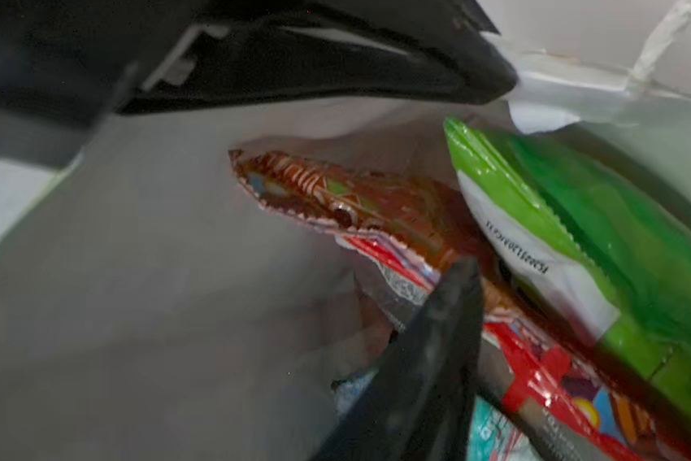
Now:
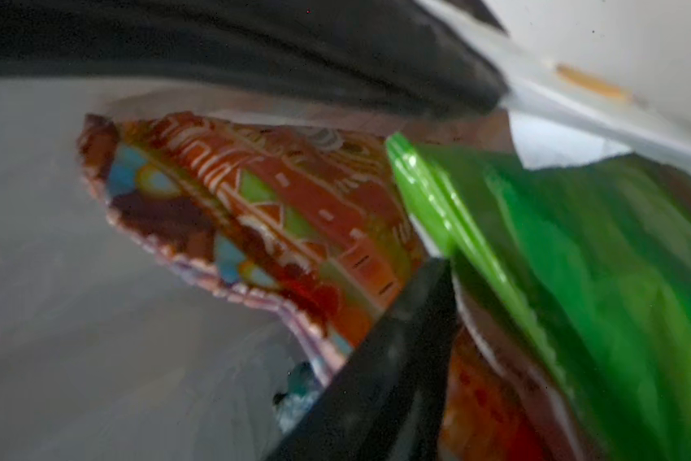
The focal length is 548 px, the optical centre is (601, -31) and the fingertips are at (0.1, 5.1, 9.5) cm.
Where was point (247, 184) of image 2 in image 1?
[332, 185]
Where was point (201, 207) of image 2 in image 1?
[305, 202]
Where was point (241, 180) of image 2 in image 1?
[327, 183]
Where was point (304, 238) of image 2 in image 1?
[376, 210]
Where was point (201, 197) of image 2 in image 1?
[303, 197]
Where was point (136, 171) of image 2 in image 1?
[262, 183]
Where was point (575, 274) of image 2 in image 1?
[561, 185]
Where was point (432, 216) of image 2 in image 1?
[477, 163]
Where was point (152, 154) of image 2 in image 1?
[265, 175]
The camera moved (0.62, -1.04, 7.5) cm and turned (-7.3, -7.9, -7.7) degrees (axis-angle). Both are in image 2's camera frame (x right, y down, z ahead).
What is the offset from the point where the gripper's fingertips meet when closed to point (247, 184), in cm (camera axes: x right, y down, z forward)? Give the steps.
Same point in image 1: (332, 185)
Lens distortion: small
Corrected for the turn = (332, 185) rotated by (7.3, 7.9, 7.7) degrees = (409, 69)
Shift in x = 409 − 247 = 162 px
Pixels from centre = 409 − 601 = -192 px
Depth = (focal length × move right − pixels from centre × move ahead) / shift = (548 × 0.62 − (-192) × 7.5) / 162 = (339.76 − (-1440)) / 162 = 1779.76 / 162 = 11.0 cm
Right of the camera ≈ -7.1 cm
Down from the camera ≈ 4.0 cm
Offset = (right, down, depth) − fingertips = (-7.1, 4.0, 11.0) − (0.1, 5.1, 9.5) = (-7.2, -1.1, 1.5) cm
Would closing now pinch that exact spot? no
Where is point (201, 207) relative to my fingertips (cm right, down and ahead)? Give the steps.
Same point in image 1: (305, 202)
Lens distortion: small
Corrected for the turn = (305, 202) rotated by (7.3, 7.9, 7.7) degrees = (385, 80)
Shift in x = 385 − 201 = 184 px
Pixels from centre = 385 − 601 = -216 px
Depth = (focal length × move right − pixels from centre × move ahead) / shift = (548 × 0.62 − (-216) × 7.5) / 184 = (339.76 − (-1620)) / 184 = 1959.76 / 184 = 10.7 cm
Right of the camera ≈ -7.8 cm
Down from the camera ≈ 4.3 cm
Offset = (right, down, depth) − fingertips = (-7.8, 4.3, 10.7) − (0.1, 5.1, 9.5) = (-7.9, -0.8, 1.2) cm
Would closing now pinch that exact spot? no
